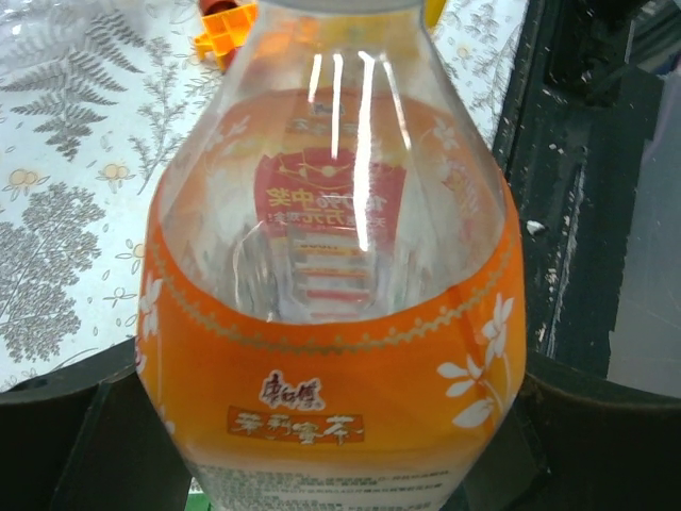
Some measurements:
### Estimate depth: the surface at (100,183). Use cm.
approx. 29.1 cm

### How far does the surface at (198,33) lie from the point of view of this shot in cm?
approx. 31.6 cm

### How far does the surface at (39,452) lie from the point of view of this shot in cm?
approx. 3.0 cm

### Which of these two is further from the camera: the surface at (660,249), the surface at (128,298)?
the surface at (660,249)

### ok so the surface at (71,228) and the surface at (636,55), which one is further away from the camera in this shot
the surface at (636,55)

